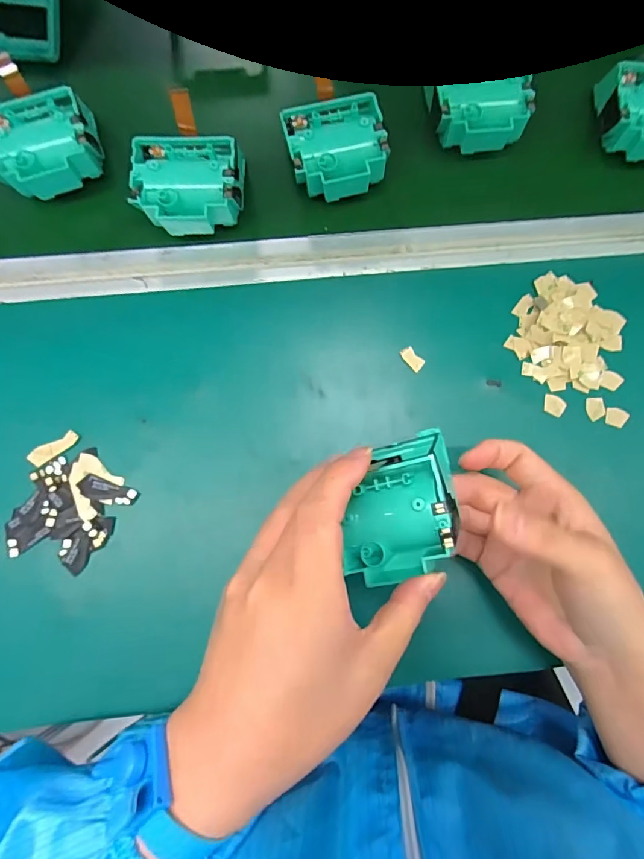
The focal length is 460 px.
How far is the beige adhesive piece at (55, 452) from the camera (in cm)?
33.1
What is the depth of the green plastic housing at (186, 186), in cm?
34.9
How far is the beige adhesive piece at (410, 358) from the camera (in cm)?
35.0
